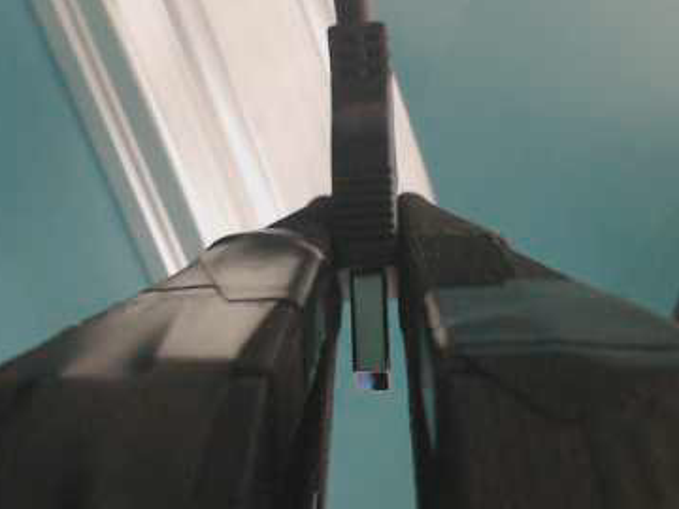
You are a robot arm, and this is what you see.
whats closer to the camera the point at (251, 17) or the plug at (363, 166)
the plug at (363, 166)
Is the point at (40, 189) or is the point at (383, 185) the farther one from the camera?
My answer is the point at (40, 189).
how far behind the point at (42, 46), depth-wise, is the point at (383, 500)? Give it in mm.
by 74 millimeters
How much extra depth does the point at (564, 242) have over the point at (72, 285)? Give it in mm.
About 102 millimeters.
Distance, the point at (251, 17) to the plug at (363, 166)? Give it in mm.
Looks like 93 millimeters.
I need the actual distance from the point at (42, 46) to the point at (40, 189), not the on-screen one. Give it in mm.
My estimate is 28 millimeters.
